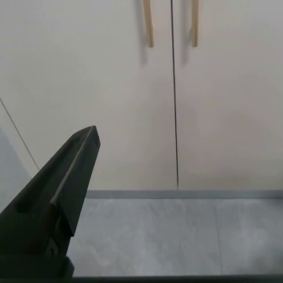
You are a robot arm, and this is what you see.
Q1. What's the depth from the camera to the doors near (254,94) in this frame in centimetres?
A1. 50.4

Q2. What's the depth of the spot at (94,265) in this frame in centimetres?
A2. 70.2

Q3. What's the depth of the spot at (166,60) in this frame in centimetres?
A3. 48.5

